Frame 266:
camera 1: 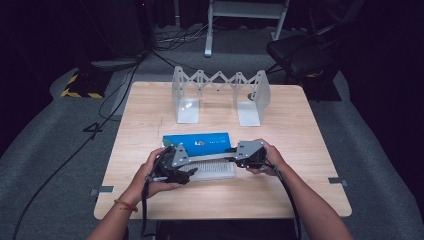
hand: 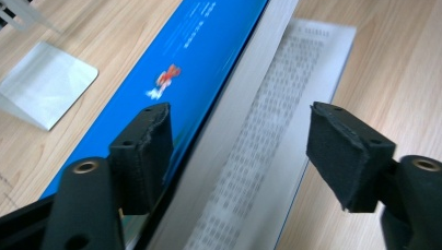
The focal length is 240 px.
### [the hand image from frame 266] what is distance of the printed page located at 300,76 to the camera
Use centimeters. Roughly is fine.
Roughly 21 cm.

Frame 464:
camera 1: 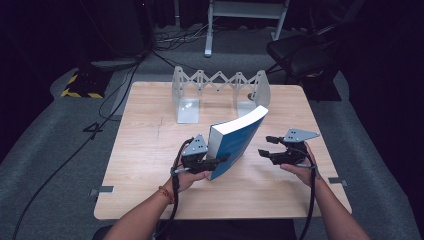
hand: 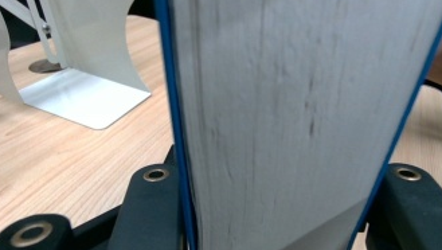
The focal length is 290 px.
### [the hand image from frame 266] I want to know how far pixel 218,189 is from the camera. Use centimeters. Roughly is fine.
Pixel 218,189 sits about 18 cm away.

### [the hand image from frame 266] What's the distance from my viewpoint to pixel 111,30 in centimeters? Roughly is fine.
Somewhere near 30 cm.

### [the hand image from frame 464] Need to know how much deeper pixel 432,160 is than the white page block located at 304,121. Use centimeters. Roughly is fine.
Approximately 23 cm.

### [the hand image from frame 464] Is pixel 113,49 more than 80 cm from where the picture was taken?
no

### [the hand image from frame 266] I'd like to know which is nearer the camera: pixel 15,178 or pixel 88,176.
Closer: pixel 88,176

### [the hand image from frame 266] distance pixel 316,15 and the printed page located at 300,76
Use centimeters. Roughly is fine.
Around 8 cm.

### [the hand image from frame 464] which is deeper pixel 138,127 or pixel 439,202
Pixel 138,127 is further away.

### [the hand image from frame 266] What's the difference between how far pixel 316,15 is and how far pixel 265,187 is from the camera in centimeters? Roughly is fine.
Around 6 cm deeper.

